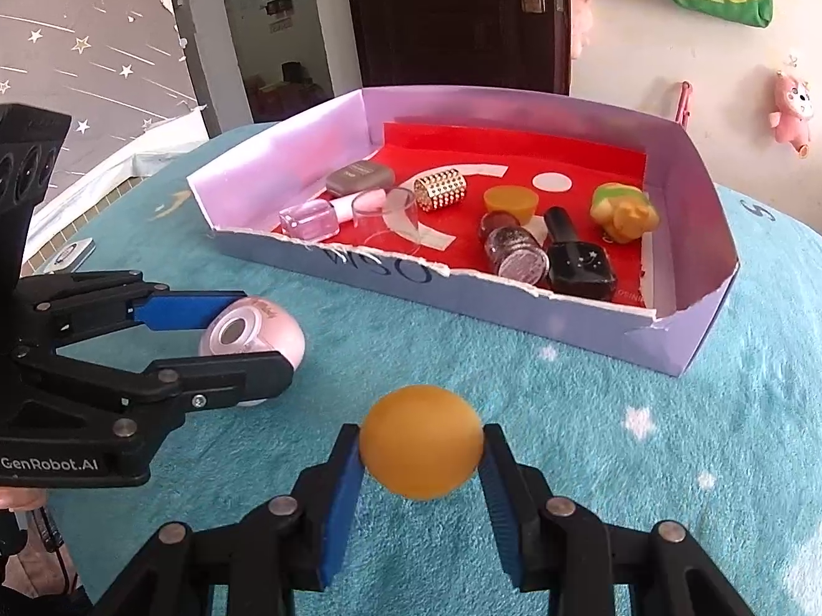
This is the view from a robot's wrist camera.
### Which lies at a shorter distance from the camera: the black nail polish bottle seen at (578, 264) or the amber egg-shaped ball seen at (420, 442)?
amber egg-shaped ball

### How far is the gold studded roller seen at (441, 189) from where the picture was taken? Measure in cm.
24.7

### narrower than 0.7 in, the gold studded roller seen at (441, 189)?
no

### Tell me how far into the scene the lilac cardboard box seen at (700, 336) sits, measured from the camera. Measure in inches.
5.1

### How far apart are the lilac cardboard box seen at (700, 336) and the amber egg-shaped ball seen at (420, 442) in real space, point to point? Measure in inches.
4.9

